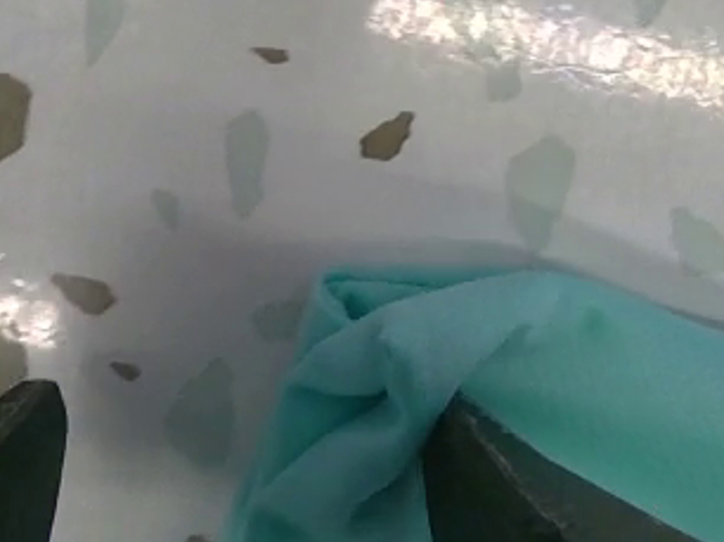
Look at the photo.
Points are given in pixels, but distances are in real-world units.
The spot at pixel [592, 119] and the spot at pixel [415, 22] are 34mm apart.
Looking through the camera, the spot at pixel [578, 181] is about 158mm away.
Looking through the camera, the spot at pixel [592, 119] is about 156mm away.
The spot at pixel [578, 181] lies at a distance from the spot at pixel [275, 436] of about 68mm.
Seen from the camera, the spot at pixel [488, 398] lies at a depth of 164mm.
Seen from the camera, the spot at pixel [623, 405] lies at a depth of 166mm.
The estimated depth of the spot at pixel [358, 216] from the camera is 157mm.
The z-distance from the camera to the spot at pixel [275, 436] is 161mm.
